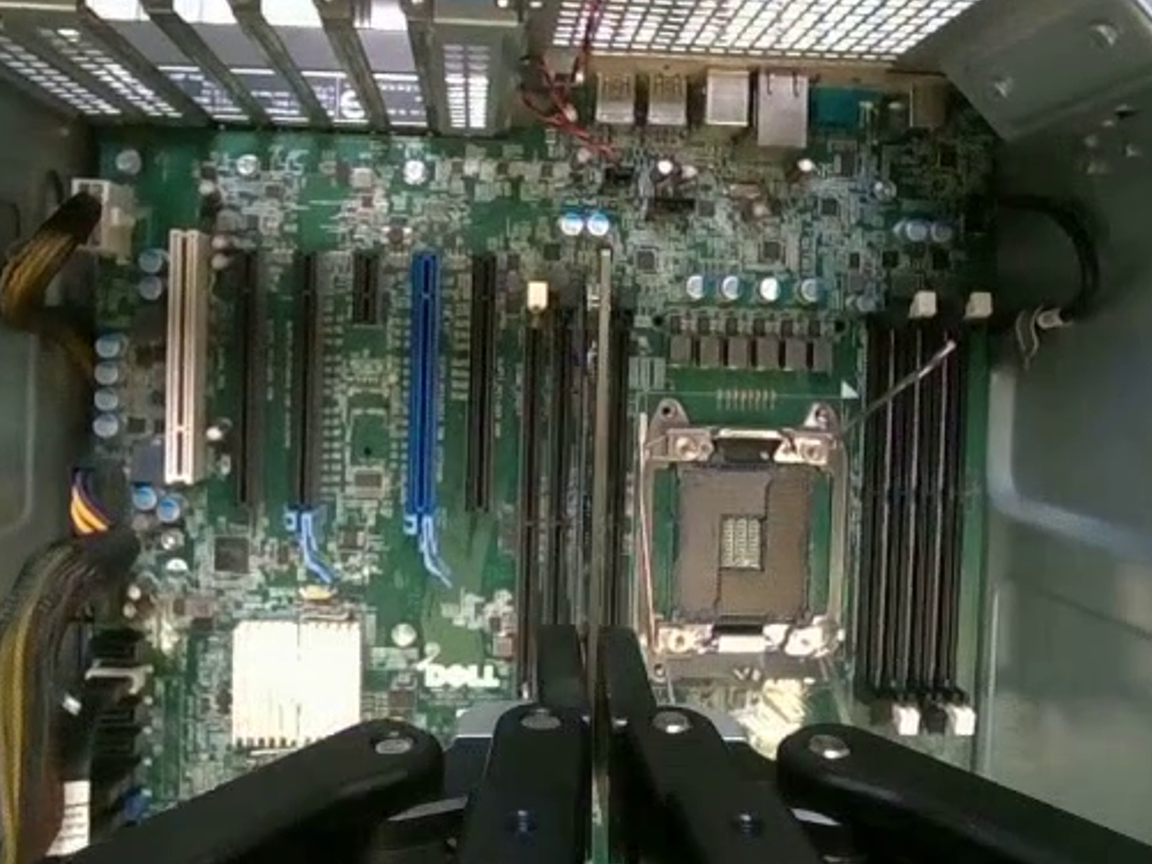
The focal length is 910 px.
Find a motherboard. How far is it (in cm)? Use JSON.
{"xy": [438, 399], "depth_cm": 32.3}
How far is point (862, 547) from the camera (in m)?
0.33
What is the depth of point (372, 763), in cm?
9.5
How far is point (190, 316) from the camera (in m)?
0.31
